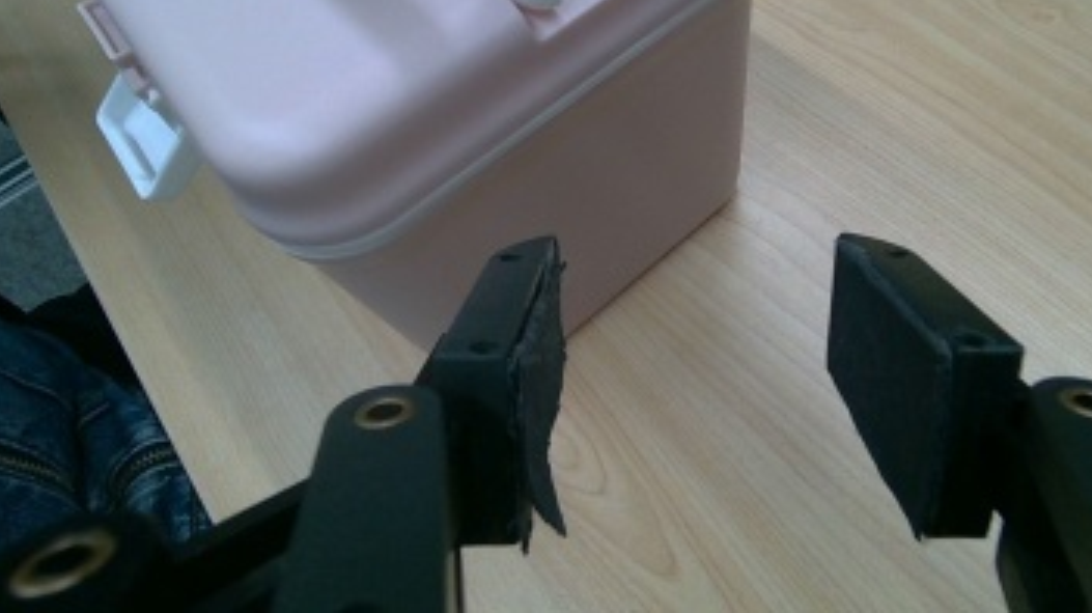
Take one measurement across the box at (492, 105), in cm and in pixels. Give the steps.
True span ~ 20.9 cm
Edge pixels: (107, 105), (742, 105)
Span in pixels = 742 - 107 = 635 px
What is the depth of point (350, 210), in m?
0.144
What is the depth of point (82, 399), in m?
0.303
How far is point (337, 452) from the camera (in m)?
0.061
